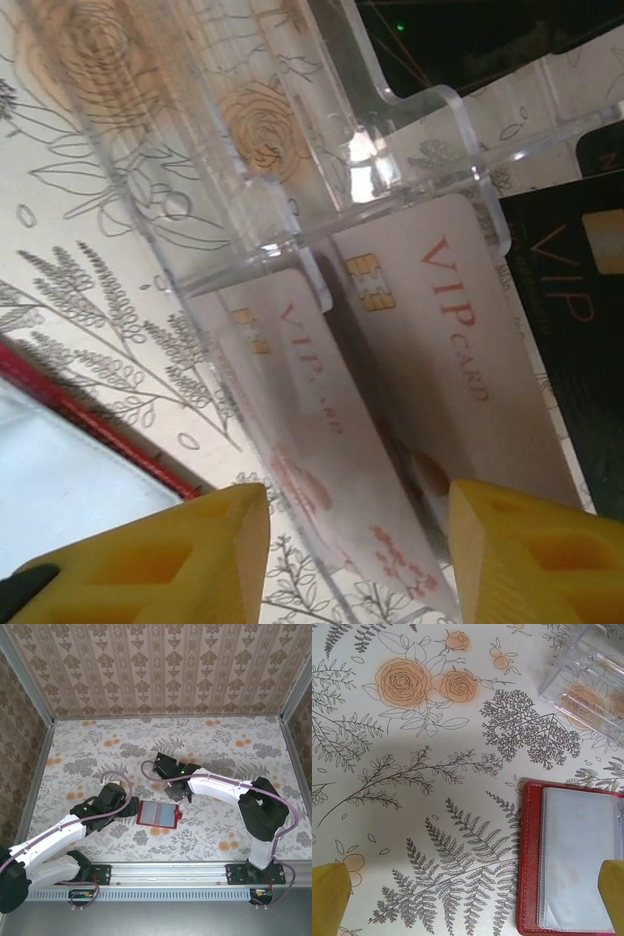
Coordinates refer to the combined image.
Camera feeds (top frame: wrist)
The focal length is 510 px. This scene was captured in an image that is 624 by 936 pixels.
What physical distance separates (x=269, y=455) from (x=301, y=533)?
0.094 ft

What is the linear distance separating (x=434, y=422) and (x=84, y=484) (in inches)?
3.81

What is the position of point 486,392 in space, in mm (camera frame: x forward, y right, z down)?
(85, 30, 14)

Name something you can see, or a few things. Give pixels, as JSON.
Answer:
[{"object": "clear acrylic rack", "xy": [194, 143]}]

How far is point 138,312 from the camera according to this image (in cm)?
13.6

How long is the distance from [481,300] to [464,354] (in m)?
0.011

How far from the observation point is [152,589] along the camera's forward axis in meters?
0.061

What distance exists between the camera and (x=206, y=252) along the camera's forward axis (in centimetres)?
13.7

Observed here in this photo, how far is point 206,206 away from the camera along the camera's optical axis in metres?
0.136

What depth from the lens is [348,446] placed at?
4.28 inches

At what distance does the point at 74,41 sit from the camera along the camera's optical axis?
12.6 centimetres

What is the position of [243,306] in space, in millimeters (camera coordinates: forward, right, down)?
(115, -15, -1)

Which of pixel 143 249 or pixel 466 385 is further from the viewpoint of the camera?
pixel 143 249

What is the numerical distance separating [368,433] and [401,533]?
2.6cm

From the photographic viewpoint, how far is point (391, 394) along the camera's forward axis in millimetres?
103

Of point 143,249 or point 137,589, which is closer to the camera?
point 137,589

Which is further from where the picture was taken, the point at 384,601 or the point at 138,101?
the point at 384,601

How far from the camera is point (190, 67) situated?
131mm
